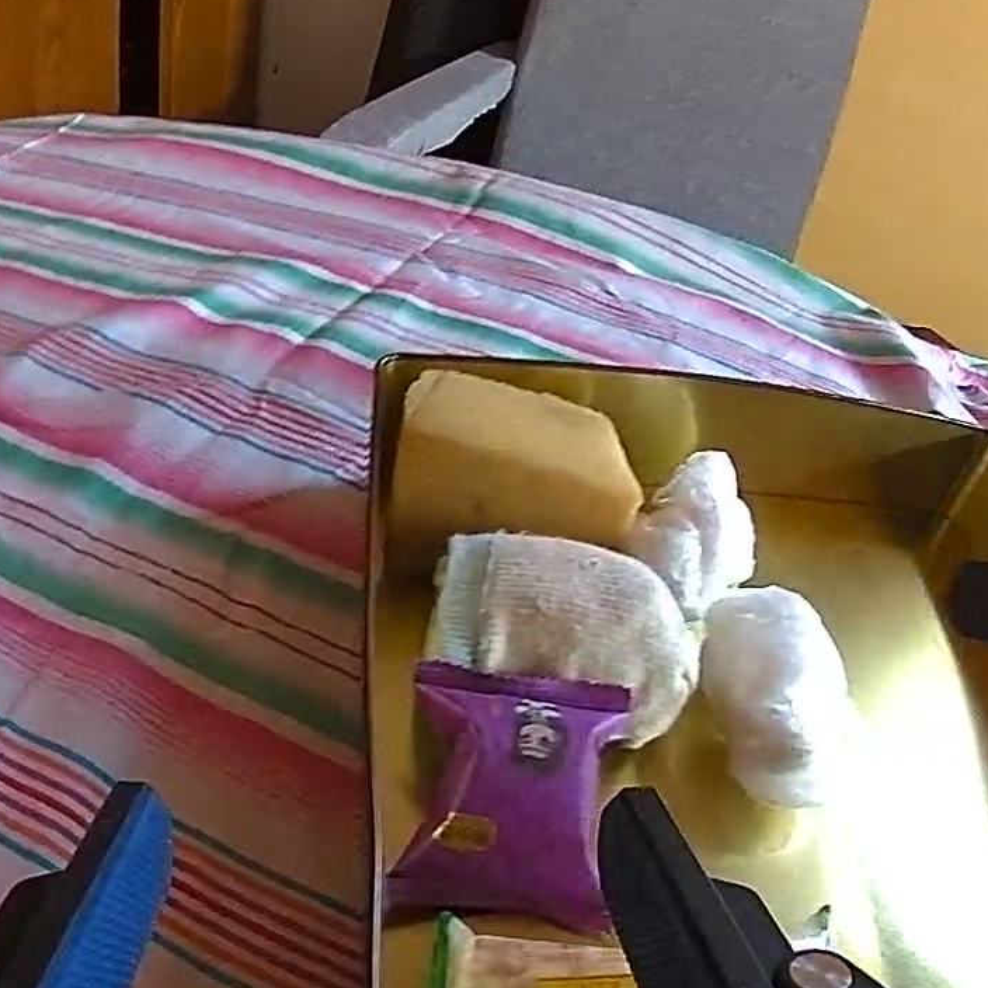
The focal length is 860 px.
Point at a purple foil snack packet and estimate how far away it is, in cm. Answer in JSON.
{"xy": [508, 803], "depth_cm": 19.4}
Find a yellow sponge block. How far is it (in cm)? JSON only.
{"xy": [515, 445], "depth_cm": 26.1}
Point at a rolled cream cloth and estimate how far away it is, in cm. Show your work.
Location: (564, 621)
Edges: (437, 569), (695, 681)
Size in the image = √((695 − 437)² + (681 − 569)²) = 281 px
Real size ≈ 7.7 cm
Depth = focal length × real size ÷ size in the image = 860 × 7.7 ÷ 281 = 23.6 cm
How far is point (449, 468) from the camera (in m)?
0.257
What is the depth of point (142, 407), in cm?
33.6
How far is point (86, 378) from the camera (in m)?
0.349
